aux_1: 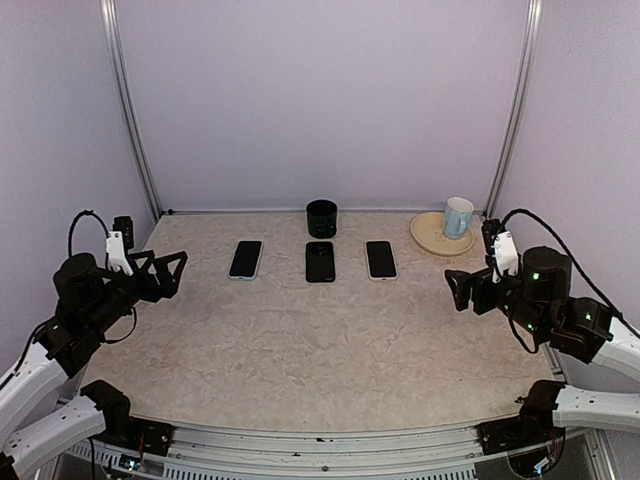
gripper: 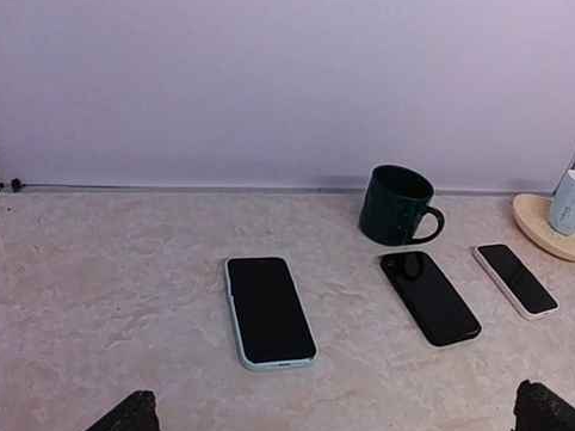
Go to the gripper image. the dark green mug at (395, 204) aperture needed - 11 centimeters
